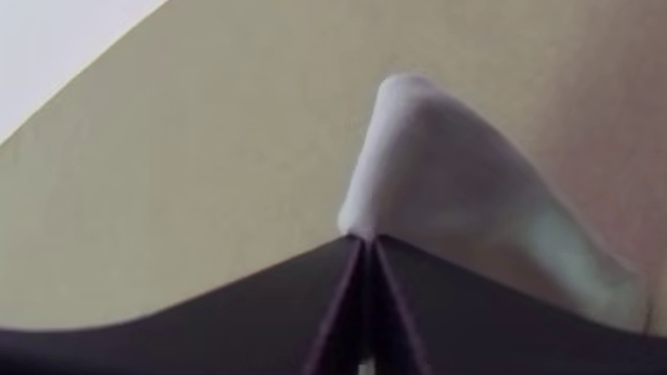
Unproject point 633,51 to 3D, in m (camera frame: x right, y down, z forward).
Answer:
(0.113, -0.049, 0.201)

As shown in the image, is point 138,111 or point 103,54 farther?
point 103,54

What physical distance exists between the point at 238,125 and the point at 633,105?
0.189 meters

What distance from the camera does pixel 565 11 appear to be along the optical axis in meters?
0.222

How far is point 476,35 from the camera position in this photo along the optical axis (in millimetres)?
242

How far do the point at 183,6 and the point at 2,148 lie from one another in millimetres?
224

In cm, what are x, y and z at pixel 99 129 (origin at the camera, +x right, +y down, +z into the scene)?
(-15.5, -3.5, 37.5)

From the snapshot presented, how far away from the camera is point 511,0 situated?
237 millimetres

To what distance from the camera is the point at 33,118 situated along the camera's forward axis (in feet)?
1.427

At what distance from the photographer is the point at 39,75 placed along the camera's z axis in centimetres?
43.8

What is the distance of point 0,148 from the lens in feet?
1.502

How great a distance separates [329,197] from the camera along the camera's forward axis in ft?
0.849

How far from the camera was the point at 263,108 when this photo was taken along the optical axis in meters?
0.297

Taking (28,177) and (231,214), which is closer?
(231,214)

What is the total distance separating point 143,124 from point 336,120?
0.142m

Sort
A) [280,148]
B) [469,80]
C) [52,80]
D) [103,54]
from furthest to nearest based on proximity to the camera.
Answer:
[52,80] → [103,54] → [280,148] → [469,80]

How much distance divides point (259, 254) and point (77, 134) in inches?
7.81

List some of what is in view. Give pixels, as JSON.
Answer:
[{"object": "shirt", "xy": [468, 193]}]
